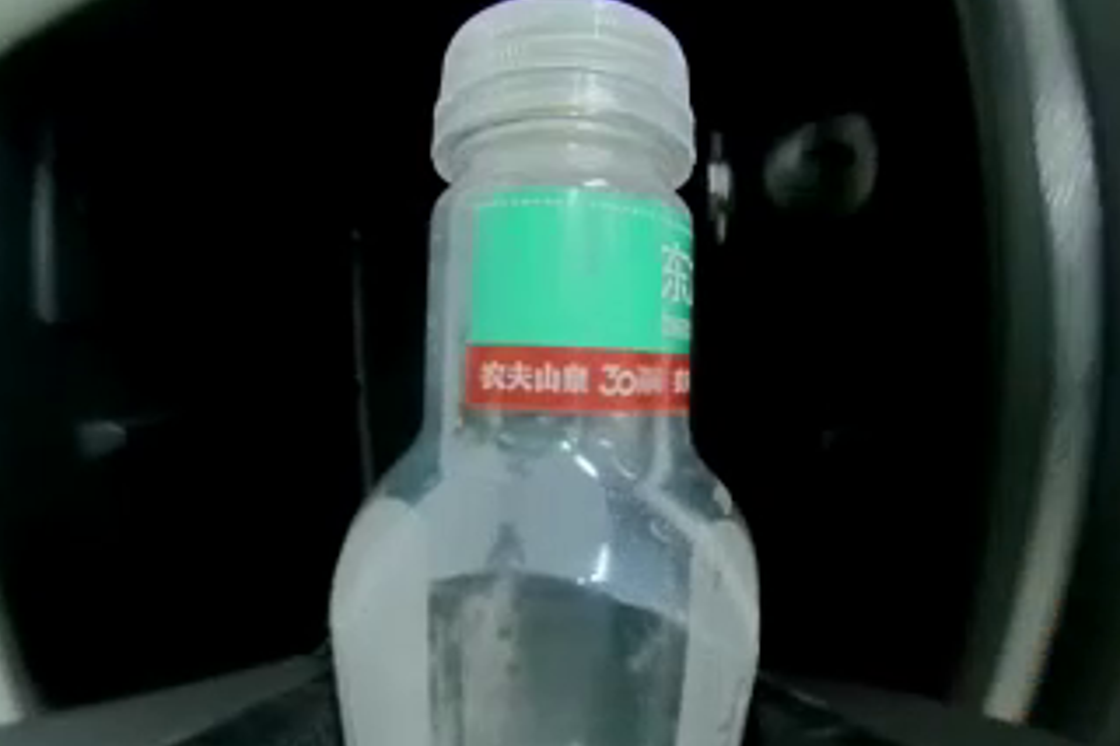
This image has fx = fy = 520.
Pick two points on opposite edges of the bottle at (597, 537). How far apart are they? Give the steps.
True size ≈ 5.6 cm
Endpoints: (348, 537), (747, 537)
Size in the image = 747 − 348 = 399 px
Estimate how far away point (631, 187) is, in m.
0.071
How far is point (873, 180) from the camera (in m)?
0.122
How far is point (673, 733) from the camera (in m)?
0.060
